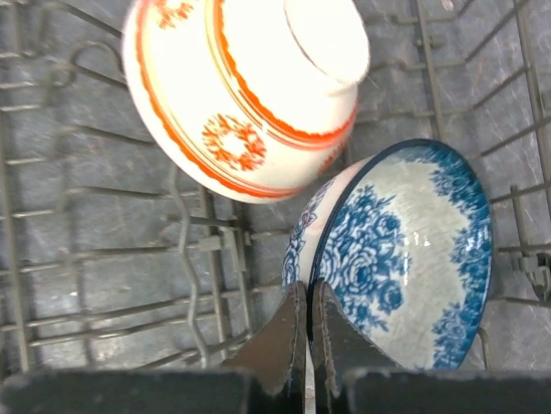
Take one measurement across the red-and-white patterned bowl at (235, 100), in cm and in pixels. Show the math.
Physical span ≈ 9.3 cm
Edge pixels: (133, 101), (357, 101)
Span in pixels = 357 − 133 = 224 px
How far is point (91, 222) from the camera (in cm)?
23.5
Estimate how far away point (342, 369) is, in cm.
7.8
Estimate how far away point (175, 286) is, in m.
0.238
